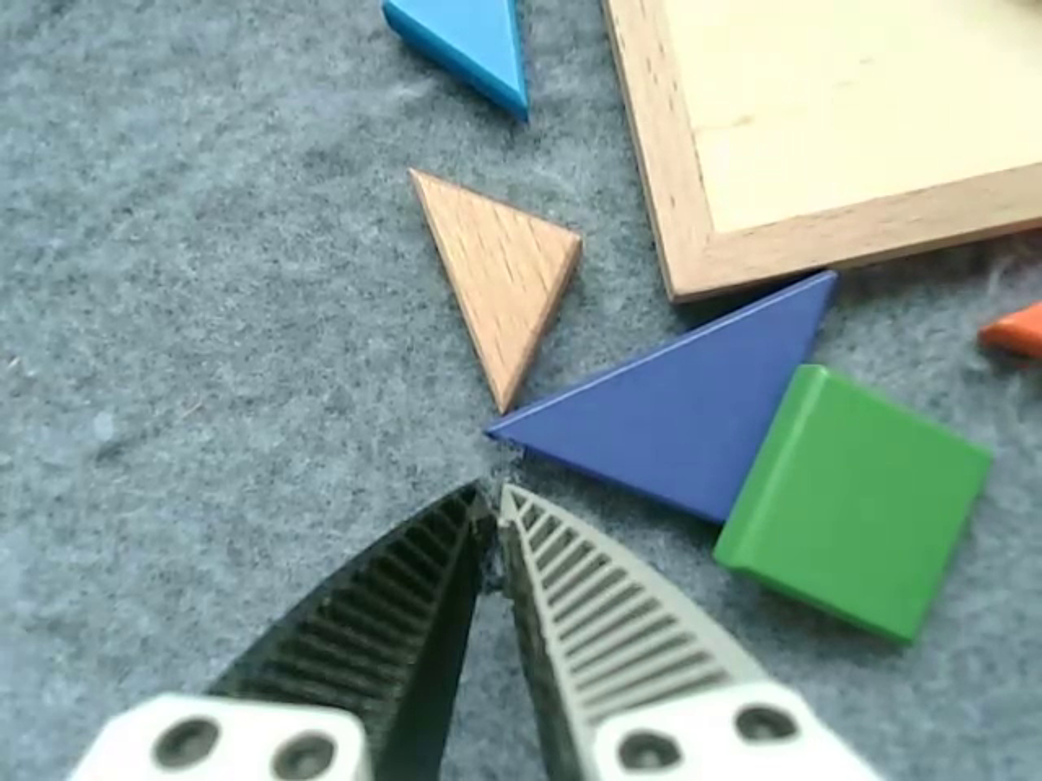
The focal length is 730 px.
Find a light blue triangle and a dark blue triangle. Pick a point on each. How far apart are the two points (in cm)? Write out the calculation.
Light blue triangle: at (464, 39), depth ≈ 13.6 cm
Dark blue triangle: at (684, 415), depth ≈ 12.6 cm
Gap in the image plane ≈ 7.9 cm
Depth gap = 13.6 − 12.6 = 1.0 cm
Distance = √(gap in the image plane² + depth gap²) = √(7.9² + 1.0²) = 8.0 cm
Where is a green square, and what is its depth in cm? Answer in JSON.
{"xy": [850, 497], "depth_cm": 11.8}
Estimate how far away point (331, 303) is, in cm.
14.2
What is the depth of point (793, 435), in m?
0.12
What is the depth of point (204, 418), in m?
0.14
